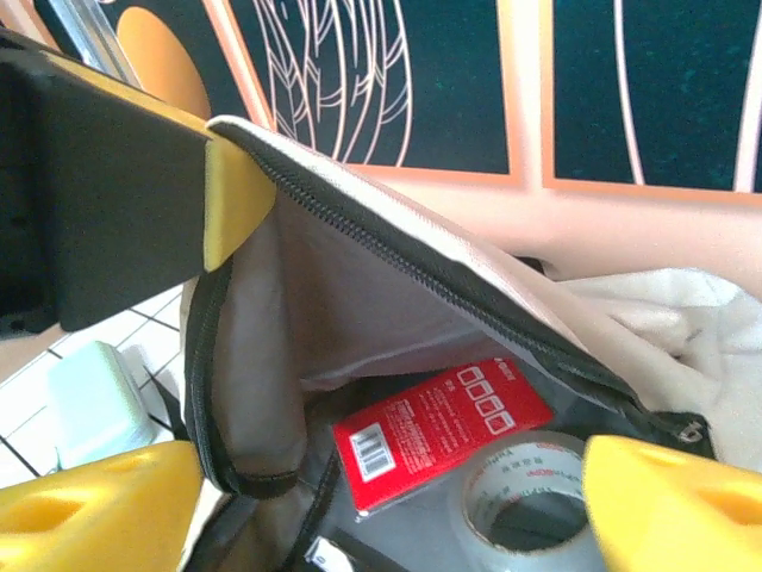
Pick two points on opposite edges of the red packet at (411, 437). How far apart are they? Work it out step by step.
True size ≈ 16.2 cm
Opposite edges: (346, 470), (527, 379)
Apparent size = √((527 - 346)² + (470 - 379)²) = 203 px
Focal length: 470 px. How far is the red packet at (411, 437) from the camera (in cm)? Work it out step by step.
Distance = focal length · true size / apparent size = 470 · 16.2 / 203 = 37.5 cm
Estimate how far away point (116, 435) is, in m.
0.424
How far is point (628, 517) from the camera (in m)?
0.078
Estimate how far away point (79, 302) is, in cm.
10.9
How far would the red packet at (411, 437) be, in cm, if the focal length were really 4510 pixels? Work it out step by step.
Distance = focal length · true size / apparent size = 4510 · 16.2 / 203 = 359.9 cm
